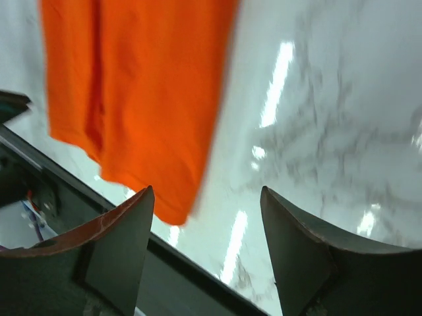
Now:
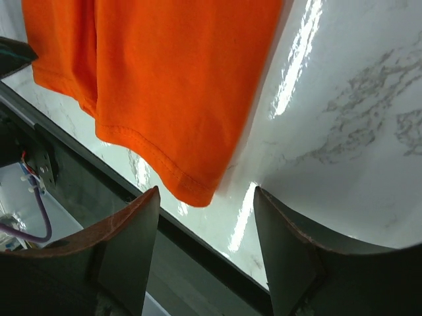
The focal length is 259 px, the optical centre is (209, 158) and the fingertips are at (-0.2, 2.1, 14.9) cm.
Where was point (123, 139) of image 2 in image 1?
[121, 178]
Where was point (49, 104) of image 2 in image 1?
[58, 153]
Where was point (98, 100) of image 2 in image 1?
[102, 150]
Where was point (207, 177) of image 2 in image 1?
[182, 205]
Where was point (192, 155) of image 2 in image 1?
[171, 191]
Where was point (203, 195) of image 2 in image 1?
[180, 216]
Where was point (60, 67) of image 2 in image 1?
[73, 125]
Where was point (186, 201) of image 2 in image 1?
[168, 221]
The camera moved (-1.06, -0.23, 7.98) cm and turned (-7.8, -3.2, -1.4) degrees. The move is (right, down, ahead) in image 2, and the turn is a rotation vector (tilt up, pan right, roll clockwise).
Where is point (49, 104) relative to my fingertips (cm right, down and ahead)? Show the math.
In image 1: (58, 153)
Lens distortion: small
With the camera's turn undone = (58, 153) rotated by (7.8, 3.2, 1.4) degrees = (76, 115)
Disparity in x = 76 - 49 = 27 px
Pixels from centre = 76 - 209 = -133 px
Depth = (focal length * move right - pixels from centre * move ahead) / disparity = (259 * (-1.06) - (-133) * 7.98) / 27 = (-274.54 - (-1061.34)) / 27 = 786.8 / 27 = 29.1 cm
Right of the camera ~ -18.3 cm
Down from the camera ~ -6.2 cm
Offset = (right, down, depth) - fingertips = (-18.3, -6.2, 29.1) - (-0.2, 2.1, 14.9) = (-18.1, -8.3, 14.2) cm
Between the fingers? no
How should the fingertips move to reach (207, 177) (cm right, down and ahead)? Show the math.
In image 1: (182, 205)
Lens distortion: small
With the camera's turn undone = (182, 205) rotated by (7.8, 3.2, 1.4) degrees = (196, 169)
Disparity in x = 196 - 207 = -11 px
Pixels from centre = 196 - 209 = -13 px
Depth = (focal length * move right - pixels from centre * move ahead) / disparity = (259 * (-1.06) - (-13) * 7.98) / (-11) = (-274.54 - (-103.74)) / (-11) = -170.8 / (-11) = 15.5 cm
Right of the camera = (x - centre x) * depth / focal length = (207 - 209) * 15.5 / 259 = -0.1 cm
Down from the camera = (y - centre y) * depth / focal length = (177 - 158) * 15.5 / 259 = 1.1 cm
Offset = (right, down, depth) - fingertips = (-0.1, 1.1, 15.5) - (-0.2, 2.1, 14.9) = (0.1, -1.0, 0.6) cm
Between the fingers? maybe
